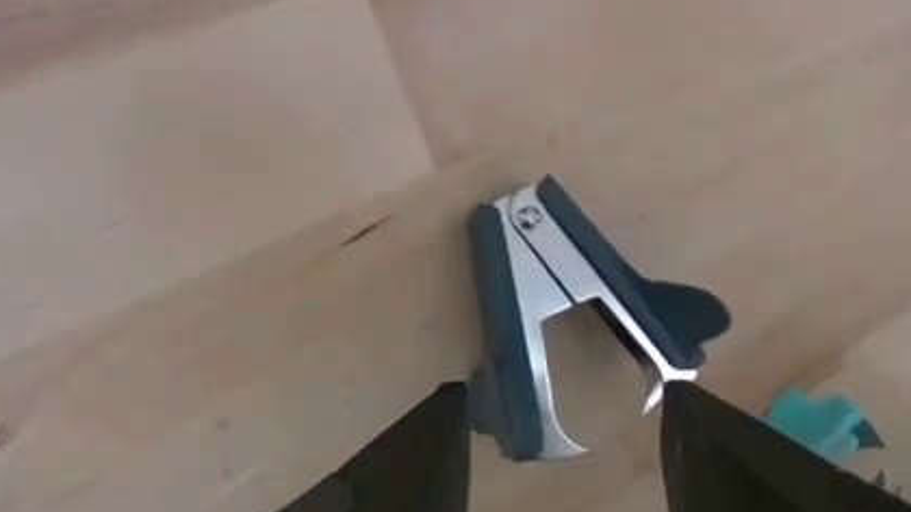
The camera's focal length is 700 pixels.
**Question:** Up or down from the gripper's aim in the wrist cam: how far to the black stapler remover?
**Answer:** up 0.4 inches

**Question:** Ignoring left-right and up-down, how far ahead of the fingers along the gripper's axis is the black stapler remover?
**Answer:** about 1.6 inches

